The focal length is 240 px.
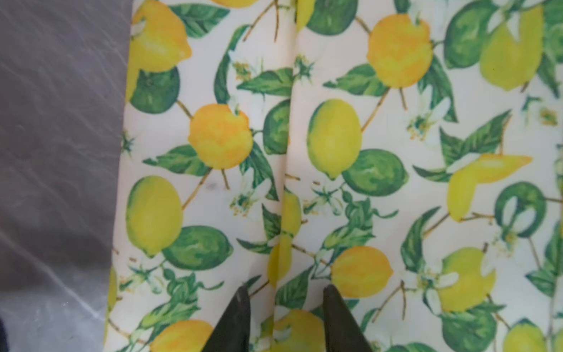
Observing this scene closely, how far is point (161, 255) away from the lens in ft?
0.303

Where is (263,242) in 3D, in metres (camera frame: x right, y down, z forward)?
(-0.007, 0.024, 0.094)

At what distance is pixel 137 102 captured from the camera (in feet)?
0.286

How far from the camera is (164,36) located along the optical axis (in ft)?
0.277

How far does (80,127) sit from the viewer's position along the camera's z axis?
0.092 metres

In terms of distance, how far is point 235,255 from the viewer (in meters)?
0.094

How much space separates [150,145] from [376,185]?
85 millimetres

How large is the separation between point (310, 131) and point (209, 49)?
4.6cm

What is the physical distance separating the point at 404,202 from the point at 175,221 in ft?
0.284

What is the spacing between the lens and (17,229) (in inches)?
3.76

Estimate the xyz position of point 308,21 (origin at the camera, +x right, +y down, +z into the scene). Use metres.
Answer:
(0.010, -0.052, 0.084)

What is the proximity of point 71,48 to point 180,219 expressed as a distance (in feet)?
0.237

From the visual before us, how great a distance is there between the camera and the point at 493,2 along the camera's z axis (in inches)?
3.22

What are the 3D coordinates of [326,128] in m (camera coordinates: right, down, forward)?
(0.017, -0.017, 0.088)

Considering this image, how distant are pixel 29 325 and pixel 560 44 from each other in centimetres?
22.7

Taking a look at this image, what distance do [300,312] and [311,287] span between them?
0.034 ft

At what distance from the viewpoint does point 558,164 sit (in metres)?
0.090

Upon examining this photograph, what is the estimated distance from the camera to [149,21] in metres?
0.084
